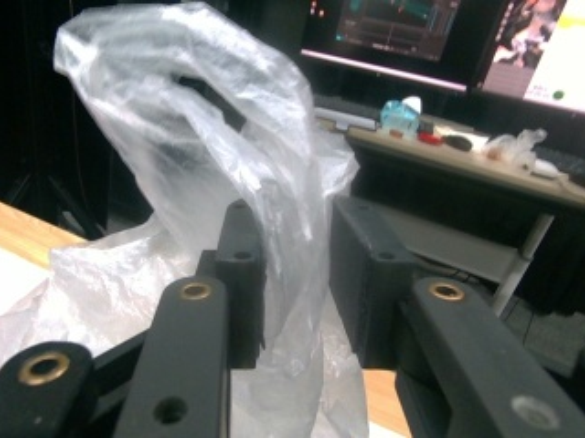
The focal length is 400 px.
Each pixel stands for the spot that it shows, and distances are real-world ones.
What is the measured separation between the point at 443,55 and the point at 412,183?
469 mm

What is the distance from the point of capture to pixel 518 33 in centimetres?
125.5

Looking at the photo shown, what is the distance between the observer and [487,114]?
1.395 metres

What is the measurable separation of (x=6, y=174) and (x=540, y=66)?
1.817 meters

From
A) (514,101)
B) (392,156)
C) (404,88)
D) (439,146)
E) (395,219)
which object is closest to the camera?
(392,156)

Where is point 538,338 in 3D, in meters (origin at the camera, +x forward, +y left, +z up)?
(1.753, -1.043, -0.510)

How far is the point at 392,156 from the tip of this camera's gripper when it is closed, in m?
0.971

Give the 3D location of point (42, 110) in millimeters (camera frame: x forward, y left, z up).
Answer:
(1326, 872, 381)

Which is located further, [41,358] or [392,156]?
[392,156]

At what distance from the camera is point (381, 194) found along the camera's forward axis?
163.2cm

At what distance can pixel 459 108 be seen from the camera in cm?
142.3

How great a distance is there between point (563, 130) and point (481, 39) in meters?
0.395

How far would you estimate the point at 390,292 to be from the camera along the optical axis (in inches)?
3.05

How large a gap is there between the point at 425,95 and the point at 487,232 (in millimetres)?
580

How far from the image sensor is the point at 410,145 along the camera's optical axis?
1125 mm

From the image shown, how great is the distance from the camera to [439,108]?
1447 mm

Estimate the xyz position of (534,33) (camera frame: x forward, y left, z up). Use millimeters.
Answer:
(1235, -725, 558)

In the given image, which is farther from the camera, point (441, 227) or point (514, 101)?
point (441, 227)

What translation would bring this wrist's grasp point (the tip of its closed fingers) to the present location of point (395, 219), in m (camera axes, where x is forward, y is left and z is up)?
(1.536, -0.416, 0.003)

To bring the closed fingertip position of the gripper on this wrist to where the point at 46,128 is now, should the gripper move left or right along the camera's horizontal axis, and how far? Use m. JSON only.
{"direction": "left", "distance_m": 0.881}

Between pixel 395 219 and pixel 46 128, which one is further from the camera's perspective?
pixel 395 219

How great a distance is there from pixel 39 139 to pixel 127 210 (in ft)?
1.311

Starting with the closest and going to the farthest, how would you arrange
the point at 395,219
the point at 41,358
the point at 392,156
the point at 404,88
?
the point at 41,358 < the point at 392,156 < the point at 404,88 < the point at 395,219

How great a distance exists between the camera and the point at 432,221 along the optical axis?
5.279ft

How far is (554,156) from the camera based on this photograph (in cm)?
122.3

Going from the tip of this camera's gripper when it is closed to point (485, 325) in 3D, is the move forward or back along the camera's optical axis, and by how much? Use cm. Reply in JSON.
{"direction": "back", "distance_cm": 4.9}

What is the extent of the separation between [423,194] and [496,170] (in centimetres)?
55.2
